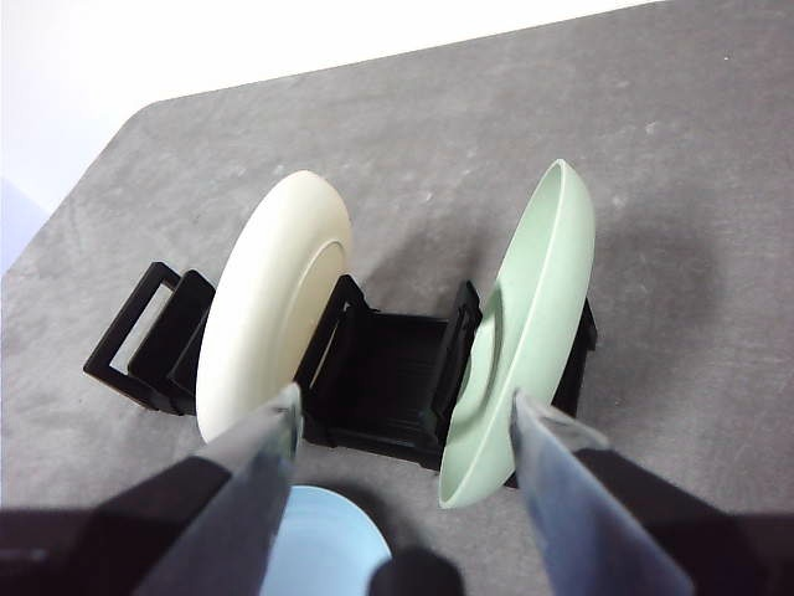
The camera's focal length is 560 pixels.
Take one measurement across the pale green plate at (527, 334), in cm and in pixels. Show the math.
Real size ≈ 16.1 cm
Edges: (469, 504), (578, 175)
Size in pixels = √((578 − 469)² + (504 − 175)²) = 347 px
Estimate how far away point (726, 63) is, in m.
0.496
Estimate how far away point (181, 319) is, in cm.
50.9
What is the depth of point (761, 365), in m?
0.343
